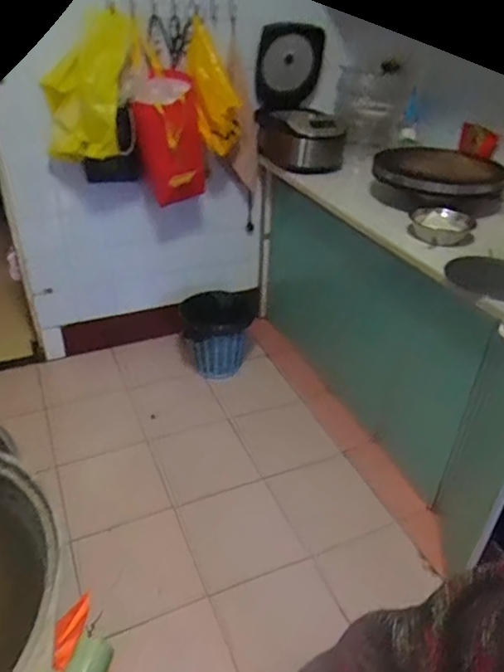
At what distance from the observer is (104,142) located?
146.0 cm

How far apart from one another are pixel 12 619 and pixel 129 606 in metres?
0.969

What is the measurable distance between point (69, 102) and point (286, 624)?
1.482 meters

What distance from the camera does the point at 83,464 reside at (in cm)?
160.8

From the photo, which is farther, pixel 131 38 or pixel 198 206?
pixel 198 206

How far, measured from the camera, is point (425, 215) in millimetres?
1236

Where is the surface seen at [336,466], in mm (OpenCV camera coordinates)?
(274, 425, 1704)

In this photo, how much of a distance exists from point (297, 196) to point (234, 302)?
1.751 feet

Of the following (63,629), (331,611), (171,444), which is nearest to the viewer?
(63,629)

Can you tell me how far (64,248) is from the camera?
1.793 metres

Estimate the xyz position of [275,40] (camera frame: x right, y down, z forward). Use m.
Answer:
(0.074, -0.922, 1.634)

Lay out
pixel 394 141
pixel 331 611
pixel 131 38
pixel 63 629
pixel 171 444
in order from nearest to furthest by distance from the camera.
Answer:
pixel 63 629 → pixel 331 611 → pixel 131 38 → pixel 171 444 → pixel 394 141

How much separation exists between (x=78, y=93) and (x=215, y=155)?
0.442 m

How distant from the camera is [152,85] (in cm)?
147.9

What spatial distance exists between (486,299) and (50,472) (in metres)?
1.306

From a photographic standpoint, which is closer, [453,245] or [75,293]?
[453,245]

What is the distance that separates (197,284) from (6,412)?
795 millimetres

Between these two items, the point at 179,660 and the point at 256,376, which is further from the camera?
the point at 256,376

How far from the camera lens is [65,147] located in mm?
1516

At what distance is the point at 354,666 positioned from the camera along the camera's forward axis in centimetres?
27.1

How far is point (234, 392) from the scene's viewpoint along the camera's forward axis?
77.84 inches

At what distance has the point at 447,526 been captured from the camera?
5.066 feet

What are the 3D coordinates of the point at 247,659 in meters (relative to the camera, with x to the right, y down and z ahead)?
(-0.011, 0.753, 1.221)
